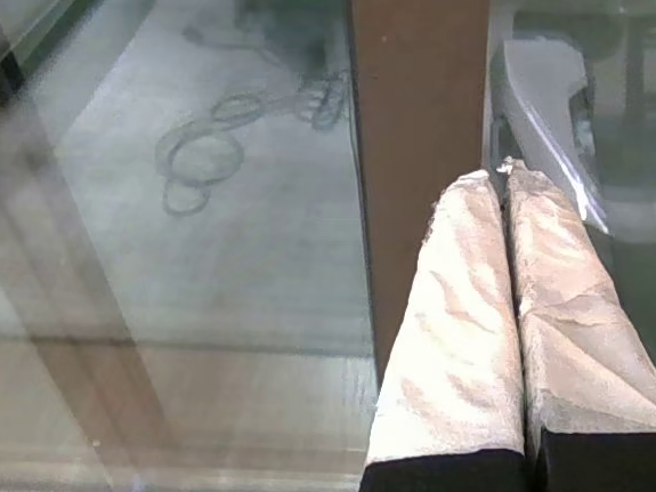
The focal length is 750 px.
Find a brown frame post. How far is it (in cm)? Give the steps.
Pixel: (416, 45)
Endpoints: (354, 95), (483, 95)
Span in the image = 483 - 354 = 129 px
True span ≈ 8.0 cm
Depth = focal length * true span / span in the image = 750 * 8.0 / 129 = 46.5 cm
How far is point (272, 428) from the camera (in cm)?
89.4
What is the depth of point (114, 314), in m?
0.733
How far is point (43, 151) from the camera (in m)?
0.575
